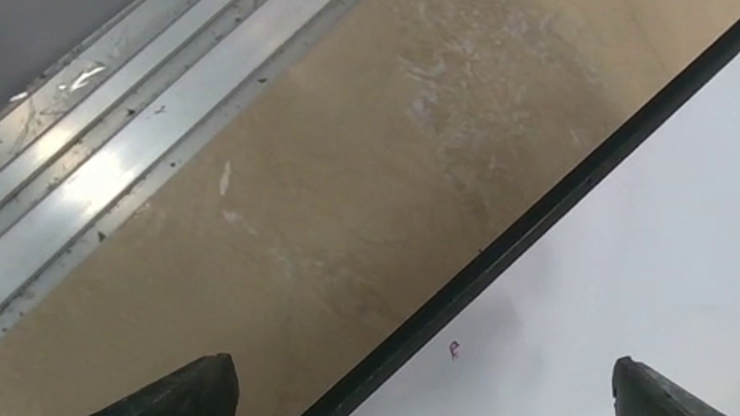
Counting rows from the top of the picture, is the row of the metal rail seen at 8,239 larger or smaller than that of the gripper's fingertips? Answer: smaller
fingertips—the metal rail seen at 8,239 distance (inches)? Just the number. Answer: 8.9
